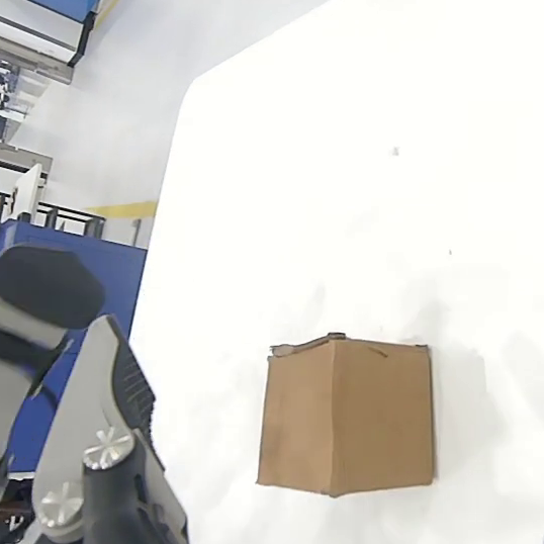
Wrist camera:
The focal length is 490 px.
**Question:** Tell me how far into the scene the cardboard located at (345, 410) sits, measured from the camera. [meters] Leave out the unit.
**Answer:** 0.272

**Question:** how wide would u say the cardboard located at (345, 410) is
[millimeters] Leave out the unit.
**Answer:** 106

